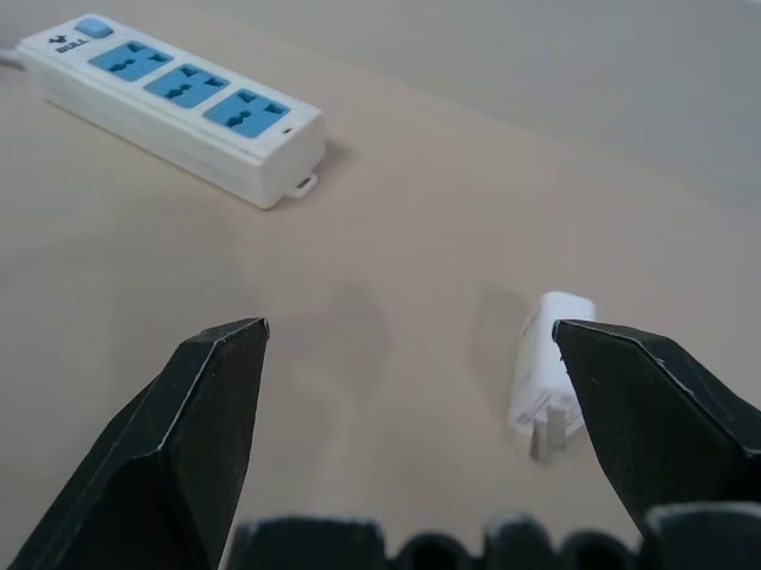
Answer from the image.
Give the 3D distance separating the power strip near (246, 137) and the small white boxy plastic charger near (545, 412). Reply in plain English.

Straight-line distance, the power strip near (246, 137) to the small white boxy plastic charger near (545, 412): 187 mm.

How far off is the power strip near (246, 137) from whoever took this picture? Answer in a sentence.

The estimated depth of the power strip near (246, 137) from the camera is 235 mm.

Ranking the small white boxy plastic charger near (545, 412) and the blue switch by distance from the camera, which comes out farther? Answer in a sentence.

In this photo, of the small white boxy plastic charger near (545, 412) and the blue switch, the more distant one is the blue switch.

